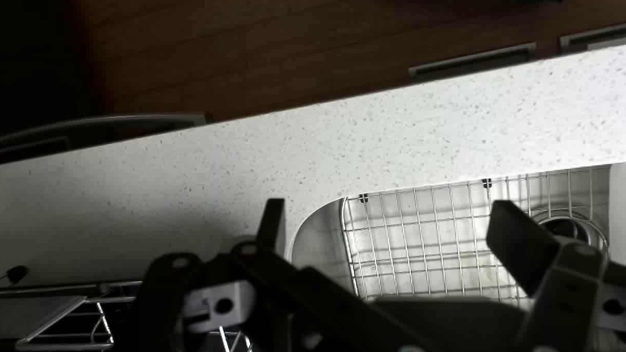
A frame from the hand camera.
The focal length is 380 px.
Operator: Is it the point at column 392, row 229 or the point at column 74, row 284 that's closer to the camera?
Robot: the point at column 74, row 284
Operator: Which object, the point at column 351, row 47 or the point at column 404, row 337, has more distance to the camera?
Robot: the point at column 351, row 47
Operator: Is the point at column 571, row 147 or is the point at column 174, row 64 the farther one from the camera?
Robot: the point at column 174, row 64
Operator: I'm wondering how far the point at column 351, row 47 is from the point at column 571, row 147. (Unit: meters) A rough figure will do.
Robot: 1.01 m
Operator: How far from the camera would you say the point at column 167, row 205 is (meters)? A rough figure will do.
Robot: 0.45 m
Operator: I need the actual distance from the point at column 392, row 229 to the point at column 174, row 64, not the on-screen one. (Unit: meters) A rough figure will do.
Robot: 1.15 m
